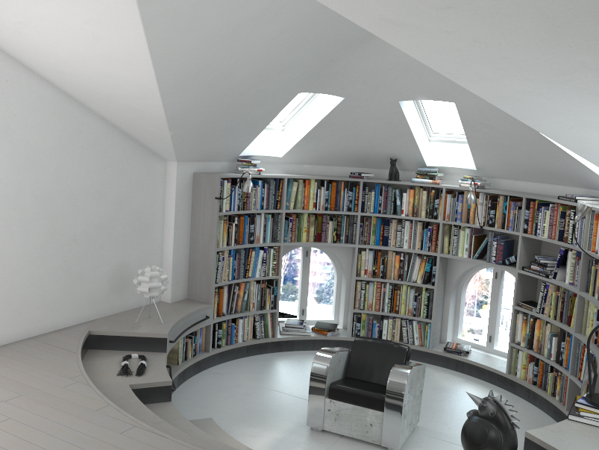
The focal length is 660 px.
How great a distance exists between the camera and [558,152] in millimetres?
6139

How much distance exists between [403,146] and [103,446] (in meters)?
4.83

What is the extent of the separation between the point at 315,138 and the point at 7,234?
3.46 m

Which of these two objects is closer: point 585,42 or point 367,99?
point 585,42

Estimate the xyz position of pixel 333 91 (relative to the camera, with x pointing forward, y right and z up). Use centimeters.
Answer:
(651, 33, 132)

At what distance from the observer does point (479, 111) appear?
20.8ft

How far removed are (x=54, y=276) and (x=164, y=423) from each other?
188 centimetres

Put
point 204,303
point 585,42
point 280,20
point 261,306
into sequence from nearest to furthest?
point 585,42 < point 280,20 < point 204,303 < point 261,306

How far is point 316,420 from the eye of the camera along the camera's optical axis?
18.8 feet

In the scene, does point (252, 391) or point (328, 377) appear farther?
point (252, 391)

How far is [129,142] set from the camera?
623 cm

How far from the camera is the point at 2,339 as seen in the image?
17.3 feet

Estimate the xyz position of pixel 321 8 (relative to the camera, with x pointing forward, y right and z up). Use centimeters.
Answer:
(482, 16, 159)

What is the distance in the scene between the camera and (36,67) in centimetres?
509

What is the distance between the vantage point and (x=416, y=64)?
6121 millimetres

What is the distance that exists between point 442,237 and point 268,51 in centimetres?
341

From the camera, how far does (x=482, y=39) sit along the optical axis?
319cm

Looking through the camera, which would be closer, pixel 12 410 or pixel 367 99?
pixel 12 410

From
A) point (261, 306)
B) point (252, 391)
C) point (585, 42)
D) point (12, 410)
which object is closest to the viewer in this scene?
point (585, 42)

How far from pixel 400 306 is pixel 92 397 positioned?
4257 mm

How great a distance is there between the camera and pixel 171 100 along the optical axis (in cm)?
517

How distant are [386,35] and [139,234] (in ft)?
12.8

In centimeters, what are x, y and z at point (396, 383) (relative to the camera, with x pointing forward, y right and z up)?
(545, 78, -128)
